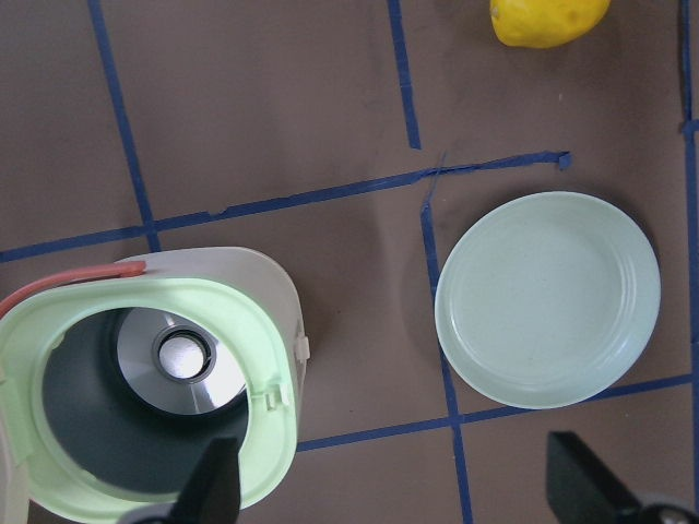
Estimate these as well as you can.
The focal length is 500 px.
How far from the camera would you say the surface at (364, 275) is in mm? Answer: 463 mm.
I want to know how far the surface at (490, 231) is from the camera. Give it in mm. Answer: 442 mm.
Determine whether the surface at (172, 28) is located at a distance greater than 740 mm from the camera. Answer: No.
